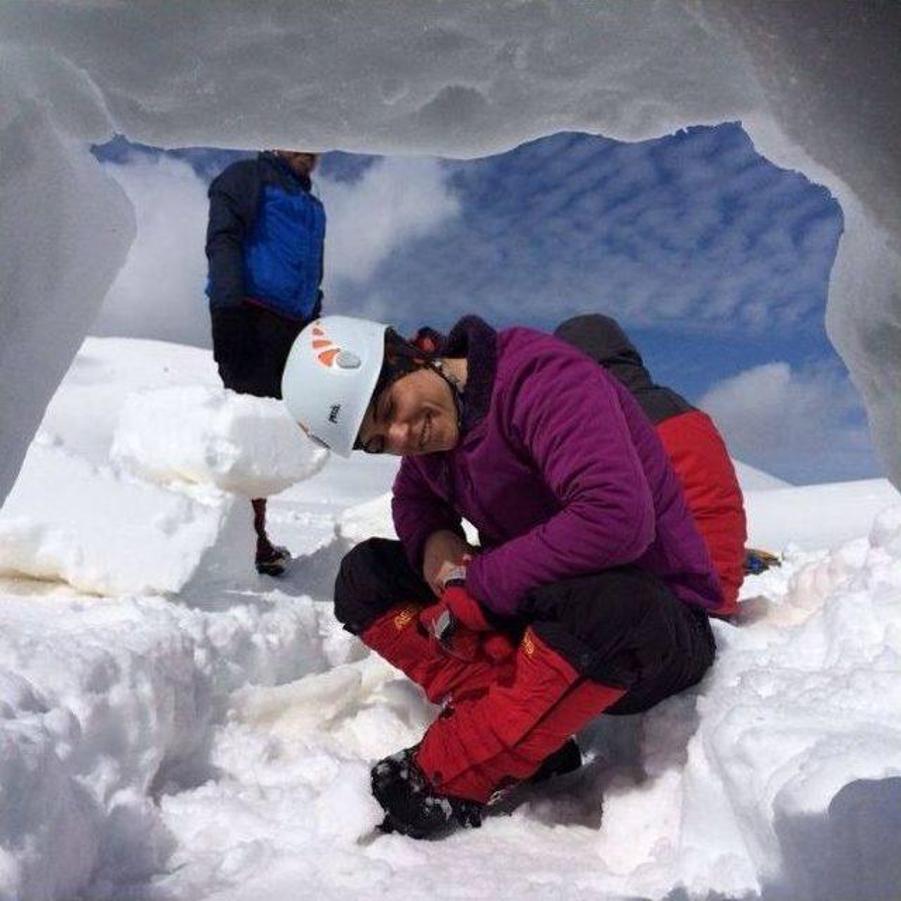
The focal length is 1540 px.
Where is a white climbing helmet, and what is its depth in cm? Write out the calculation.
Location: (334, 377)
Edge pixels: (320, 442), (347, 316)
Apparent size = sqrt((347 - 320)^2 + (442 - 316)^2) = 129 px
Real size: about 23.9 cm
Distance = focal length * real size / apparent size = 1540 * 23.9 / 129 = 285.3 cm
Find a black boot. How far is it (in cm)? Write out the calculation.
Location: (417, 800)
Edge pixels: (372, 772), (477, 827)
Apparent size = sqrt((477 - 372)^2 + (827 - 772)^2) = 119 px
Real size: about 21.7 cm
Distance = focal length * real size / apparent size = 1540 * 21.7 / 119 = 280.8 cm
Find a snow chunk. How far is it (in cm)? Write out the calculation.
Location: (214, 439)
Edge pixels: (118, 425), (327, 456)
Apparent size = sqrt((327 - 118)^2 + (456 - 425)^2) = 211 px
Real size: about 60.6 cm
Distance = focal length * real size / apparent size = 1540 * 60.6 / 211 = 442.3 cm
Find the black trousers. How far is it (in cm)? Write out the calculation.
Location: (563, 620)
Edge pixels: (338, 575), (713, 653)
Apparent size = sqrt((713 - 338)^2 + (653 - 575)^2) = 383 px
Real size: about 68.9 cm
Distance = focal length * real size / apparent size = 1540 * 68.9 / 383 = 277.0 cm
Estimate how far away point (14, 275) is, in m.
2.325
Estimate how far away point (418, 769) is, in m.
2.839
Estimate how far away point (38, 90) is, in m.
2.285
